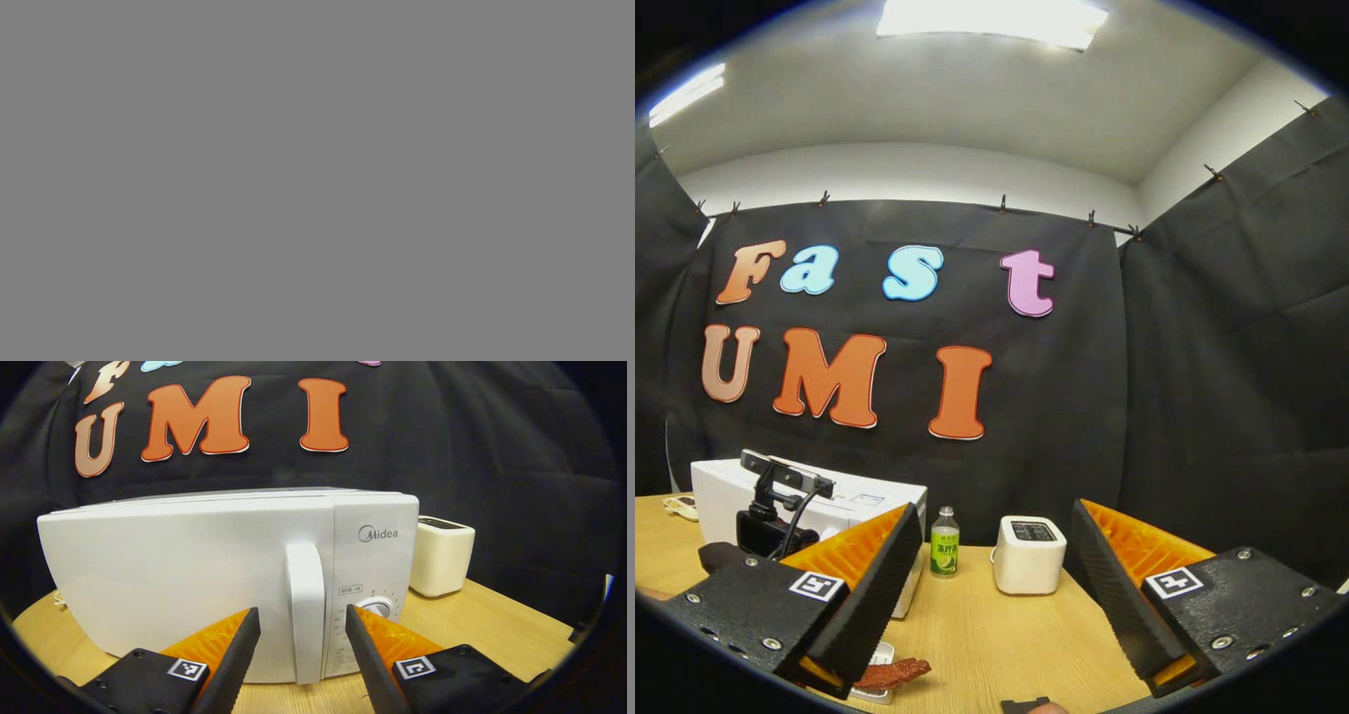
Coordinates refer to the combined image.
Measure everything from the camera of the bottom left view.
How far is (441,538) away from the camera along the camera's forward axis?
13.83 inches

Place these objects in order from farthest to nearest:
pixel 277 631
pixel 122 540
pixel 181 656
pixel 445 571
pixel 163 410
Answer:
pixel 163 410, pixel 445 571, pixel 277 631, pixel 122 540, pixel 181 656

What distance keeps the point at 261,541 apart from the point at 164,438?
66.7cm

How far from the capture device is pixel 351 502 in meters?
0.139

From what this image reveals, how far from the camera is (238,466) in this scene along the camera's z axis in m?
0.569

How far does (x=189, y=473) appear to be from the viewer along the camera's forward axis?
1.800 feet

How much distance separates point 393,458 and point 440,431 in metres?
0.215

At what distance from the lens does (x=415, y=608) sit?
376 millimetres

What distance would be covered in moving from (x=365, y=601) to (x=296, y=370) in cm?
77.9

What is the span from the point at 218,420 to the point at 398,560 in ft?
2.155

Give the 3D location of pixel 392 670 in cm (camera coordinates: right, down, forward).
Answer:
(3.7, 6.9, 7.6)

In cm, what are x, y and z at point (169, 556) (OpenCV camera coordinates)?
(-9.9, 1.7, 12.6)

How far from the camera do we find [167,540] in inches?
4.81

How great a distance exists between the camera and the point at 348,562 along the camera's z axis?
15.2cm

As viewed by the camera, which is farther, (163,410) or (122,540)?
(163,410)

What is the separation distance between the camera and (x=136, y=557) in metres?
0.120

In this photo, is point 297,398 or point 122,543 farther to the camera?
point 297,398
